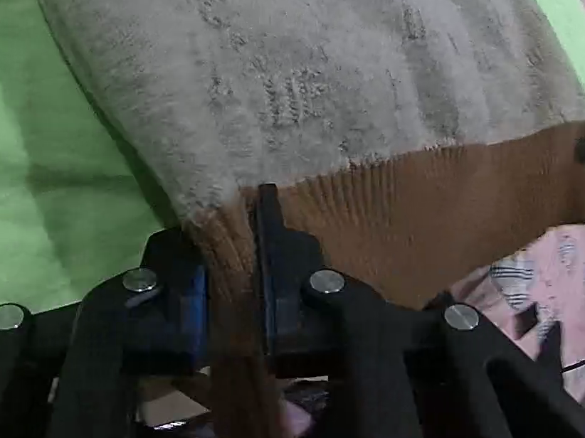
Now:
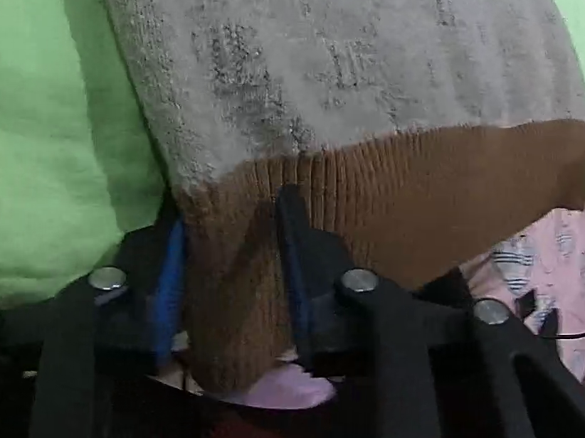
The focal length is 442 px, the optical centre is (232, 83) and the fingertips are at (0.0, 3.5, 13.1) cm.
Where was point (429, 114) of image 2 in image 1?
[390, 141]
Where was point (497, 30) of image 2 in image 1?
[476, 42]
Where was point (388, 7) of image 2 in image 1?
[340, 28]
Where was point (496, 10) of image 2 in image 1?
[475, 21]
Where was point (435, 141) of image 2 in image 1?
[400, 168]
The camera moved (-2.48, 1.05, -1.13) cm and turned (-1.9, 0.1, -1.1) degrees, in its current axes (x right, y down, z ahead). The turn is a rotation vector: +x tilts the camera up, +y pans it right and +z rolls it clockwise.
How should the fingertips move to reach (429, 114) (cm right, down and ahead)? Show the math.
Match in image 1: (390, 141)
Lens distortion: too large to triangulate
Depth by eye ≈ 18.0 cm
Right of the camera ≈ 8.6 cm
Down from the camera ≈ 1.4 cm
Offset = (right, down, depth) - fingertips = (8.6, 1.4, 18.0) - (0.0, 3.5, 13.1) = (8.6, -2.1, 4.9) cm
If I closed now, would that point be between the fingertips? no
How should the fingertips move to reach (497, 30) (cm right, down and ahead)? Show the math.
Match in image 1: (476, 42)
Lens distortion: too large to triangulate
Depth by eye ≈ 26.6 cm
Right of the camera ≈ 18.4 cm
Down from the camera ≈ -3.7 cm
Offset = (right, down, depth) - fingertips = (18.4, -3.7, 26.6) - (0.0, 3.5, 13.1) = (18.4, -7.2, 13.5) cm
If I closed now, would that point be between the fingertips? no
